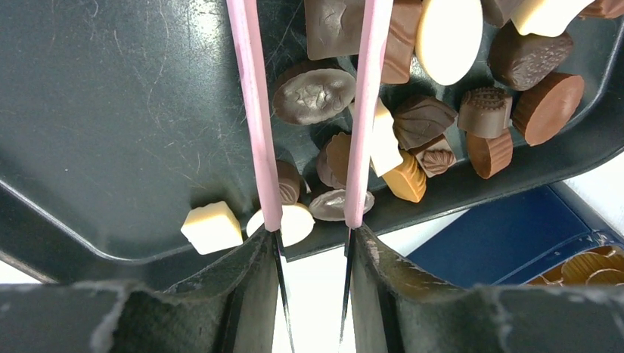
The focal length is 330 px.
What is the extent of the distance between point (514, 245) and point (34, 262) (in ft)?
0.902

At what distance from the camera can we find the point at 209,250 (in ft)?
0.638

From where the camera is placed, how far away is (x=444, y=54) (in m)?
0.131

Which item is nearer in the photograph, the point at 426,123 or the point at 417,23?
the point at 417,23

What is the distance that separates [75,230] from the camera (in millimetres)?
195

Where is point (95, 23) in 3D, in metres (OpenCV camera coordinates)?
(-0.082, -0.058, 0.124)

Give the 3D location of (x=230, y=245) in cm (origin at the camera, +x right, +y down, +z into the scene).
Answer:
(-4.8, 4.1, 19.5)

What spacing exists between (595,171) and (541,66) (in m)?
0.132

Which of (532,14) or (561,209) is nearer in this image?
(532,14)

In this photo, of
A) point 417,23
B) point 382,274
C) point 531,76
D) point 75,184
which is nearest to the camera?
point 382,274

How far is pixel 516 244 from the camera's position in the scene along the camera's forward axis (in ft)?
0.639

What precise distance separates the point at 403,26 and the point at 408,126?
0.148 ft

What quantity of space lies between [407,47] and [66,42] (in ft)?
0.437

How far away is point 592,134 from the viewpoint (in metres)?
0.180

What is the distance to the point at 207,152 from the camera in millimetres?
169

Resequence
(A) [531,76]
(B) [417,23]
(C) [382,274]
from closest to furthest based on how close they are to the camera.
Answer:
1. (C) [382,274]
2. (B) [417,23]
3. (A) [531,76]

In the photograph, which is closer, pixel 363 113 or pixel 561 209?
pixel 363 113

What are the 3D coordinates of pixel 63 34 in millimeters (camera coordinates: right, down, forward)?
(-94, -54, 125)

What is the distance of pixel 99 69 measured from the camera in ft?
0.445

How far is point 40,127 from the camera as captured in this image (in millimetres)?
149

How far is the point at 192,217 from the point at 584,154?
0.224 meters

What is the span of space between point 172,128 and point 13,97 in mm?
63

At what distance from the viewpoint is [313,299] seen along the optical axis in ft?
0.938
